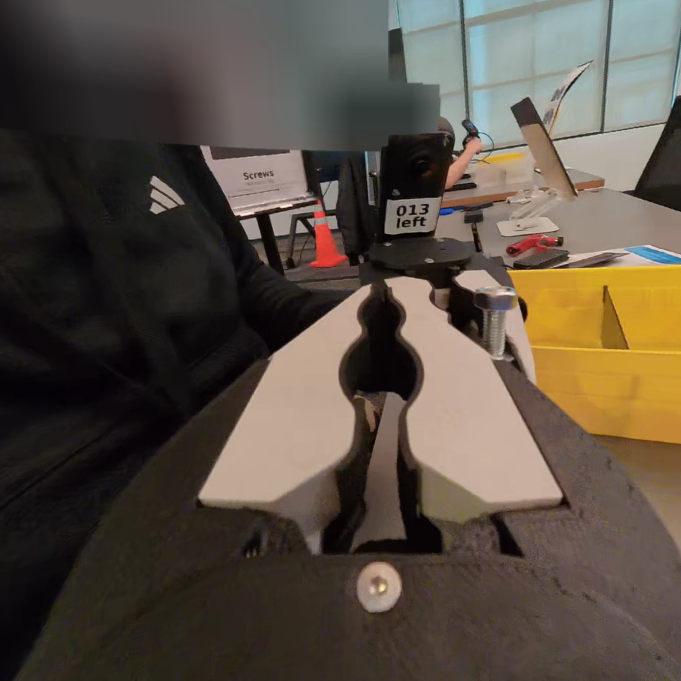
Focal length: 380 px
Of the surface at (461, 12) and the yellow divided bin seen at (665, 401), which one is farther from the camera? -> Looks like the surface at (461, 12).
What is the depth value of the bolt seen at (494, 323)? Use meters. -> 0.151 meters or so.
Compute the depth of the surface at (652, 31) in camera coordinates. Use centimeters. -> Estimated at 357.5 centimeters.
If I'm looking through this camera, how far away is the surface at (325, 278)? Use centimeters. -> About 359.1 centimeters.
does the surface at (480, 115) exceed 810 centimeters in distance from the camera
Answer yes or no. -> No
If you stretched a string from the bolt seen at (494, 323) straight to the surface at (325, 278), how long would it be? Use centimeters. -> About 349.5 centimeters.
